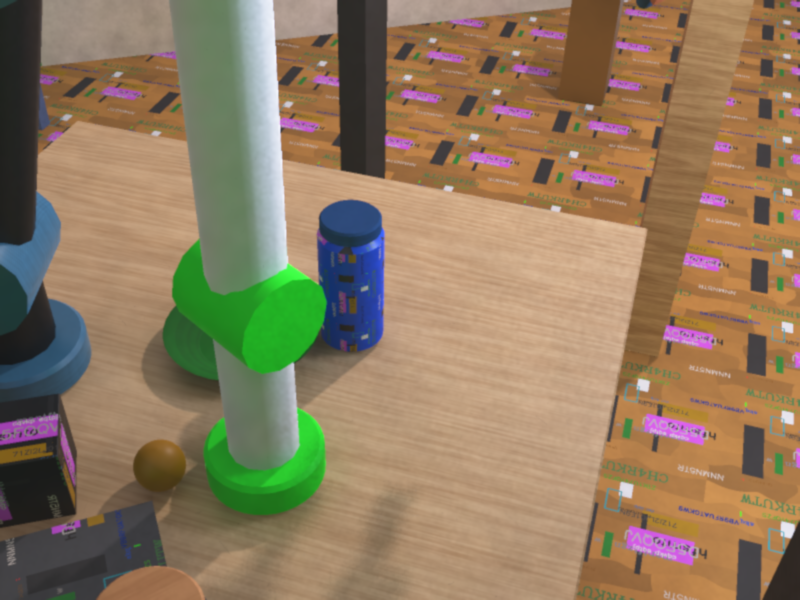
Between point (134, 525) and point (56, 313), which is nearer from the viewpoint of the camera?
point (134, 525)

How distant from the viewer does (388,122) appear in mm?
2873

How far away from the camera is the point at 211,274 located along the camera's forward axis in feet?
2.131

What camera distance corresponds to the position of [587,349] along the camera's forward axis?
0.938m

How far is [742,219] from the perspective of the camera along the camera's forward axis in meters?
2.519

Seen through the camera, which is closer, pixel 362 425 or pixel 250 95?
pixel 250 95

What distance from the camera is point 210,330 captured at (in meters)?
0.672

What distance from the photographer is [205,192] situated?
1.983ft

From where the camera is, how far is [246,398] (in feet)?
2.349

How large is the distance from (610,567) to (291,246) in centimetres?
95.9

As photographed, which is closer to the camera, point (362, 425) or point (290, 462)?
point (290, 462)

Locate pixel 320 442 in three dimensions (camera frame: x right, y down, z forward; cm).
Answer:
(-6.6, 11.9, 79.3)

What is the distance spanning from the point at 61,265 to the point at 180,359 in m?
0.229

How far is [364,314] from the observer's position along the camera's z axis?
2.930 ft

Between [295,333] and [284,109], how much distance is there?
7.670 feet

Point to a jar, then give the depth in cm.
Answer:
[351, 274], 85.8 cm

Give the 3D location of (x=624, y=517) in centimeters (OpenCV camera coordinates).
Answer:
(41.7, 40.4, 176.7)

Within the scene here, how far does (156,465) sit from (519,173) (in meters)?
2.035
